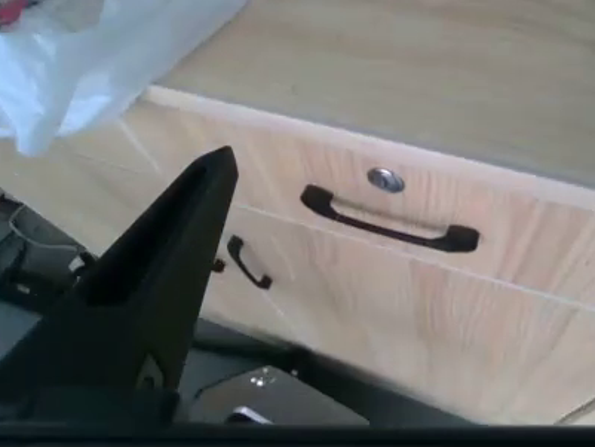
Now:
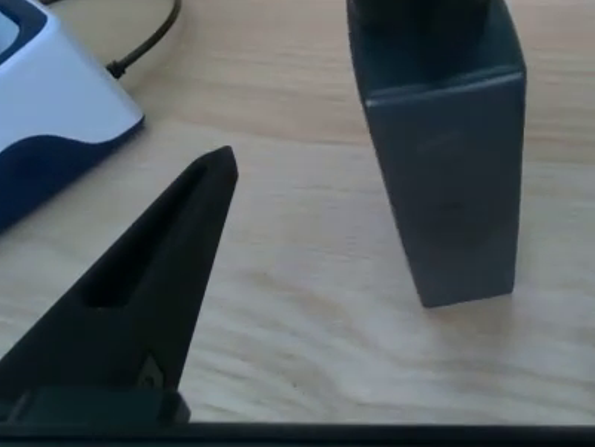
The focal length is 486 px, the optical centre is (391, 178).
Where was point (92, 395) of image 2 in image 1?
on the gripper
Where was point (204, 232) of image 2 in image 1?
on the gripper
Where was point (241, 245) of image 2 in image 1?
out of view
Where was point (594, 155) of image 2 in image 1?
out of view
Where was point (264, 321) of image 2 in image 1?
[523, 13]
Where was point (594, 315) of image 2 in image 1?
out of view
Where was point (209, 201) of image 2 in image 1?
on the gripper
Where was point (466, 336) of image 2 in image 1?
out of view
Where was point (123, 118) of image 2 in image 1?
out of view
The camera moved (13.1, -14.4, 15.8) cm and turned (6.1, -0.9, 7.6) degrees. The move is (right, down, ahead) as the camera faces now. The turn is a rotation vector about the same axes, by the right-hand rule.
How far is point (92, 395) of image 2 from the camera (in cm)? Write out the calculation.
Same point in image 1: it moves with the camera, so can't triangulate
Depth ~ 6.0 cm
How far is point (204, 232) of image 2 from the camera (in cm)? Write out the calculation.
Same point in image 1: it moves with the camera, so can't triangulate
Depth ~ 9.9 cm
